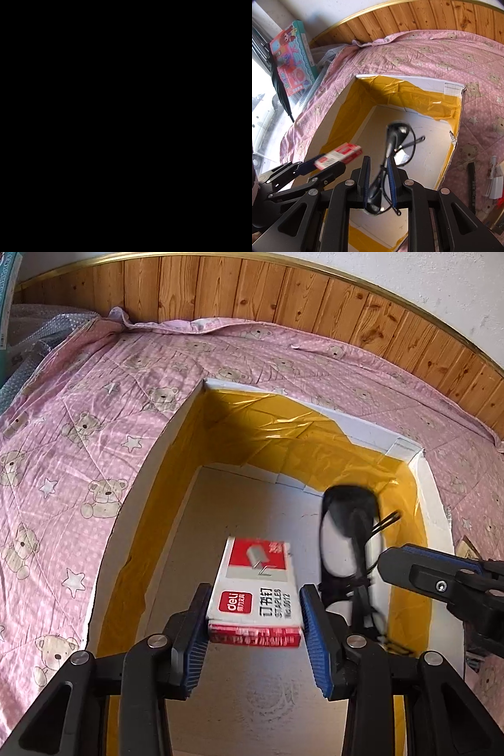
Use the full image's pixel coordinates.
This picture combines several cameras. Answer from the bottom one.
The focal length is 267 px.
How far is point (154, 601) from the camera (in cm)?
22.3
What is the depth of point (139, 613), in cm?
18.7
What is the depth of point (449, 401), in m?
0.536
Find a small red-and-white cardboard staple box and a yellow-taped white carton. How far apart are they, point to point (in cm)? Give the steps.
Small red-and-white cardboard staple box: pixel (257, 597), depth ≈ 10.3 cm
Yellow-taped white carton: pixel (153, 471), depth ≈ 17.1 cm
Offset in the image plane ≈ 9.6 cm
Depth offset = 17.1 − 10.3 = 6.8 cm
Distance = √(offset in the image plane² + depth offset²) = √(9.6² + 6.8²) = 11.8 cm
